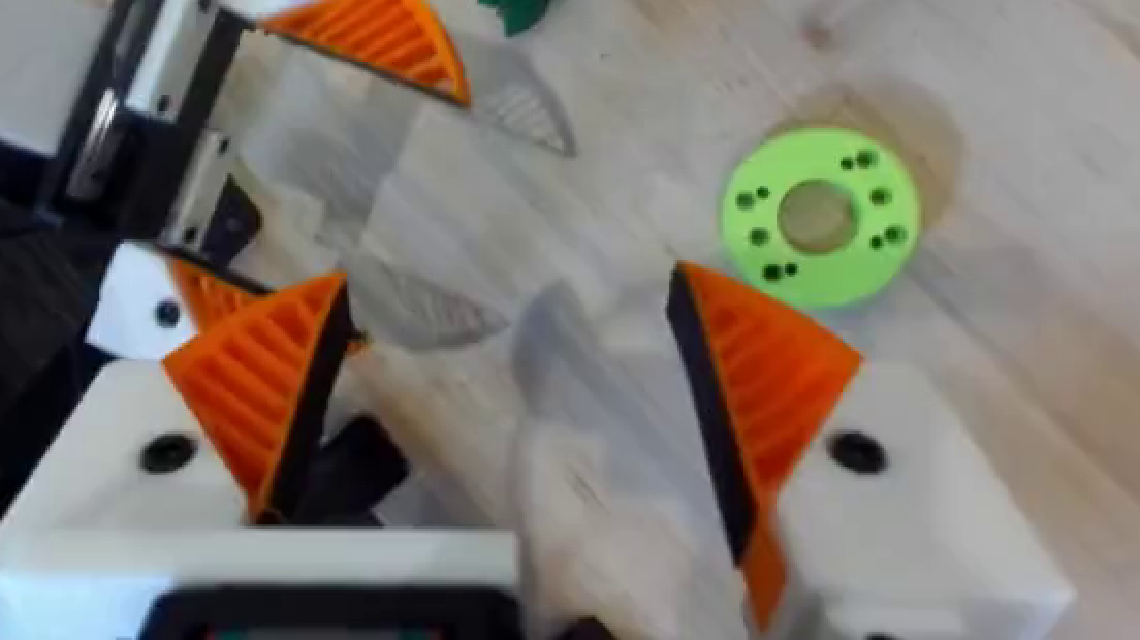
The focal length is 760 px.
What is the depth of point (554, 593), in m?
0.425
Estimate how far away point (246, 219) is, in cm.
46.4
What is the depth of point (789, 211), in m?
0.380
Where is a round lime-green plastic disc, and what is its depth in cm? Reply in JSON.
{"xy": [839, 277], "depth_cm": 36.1}
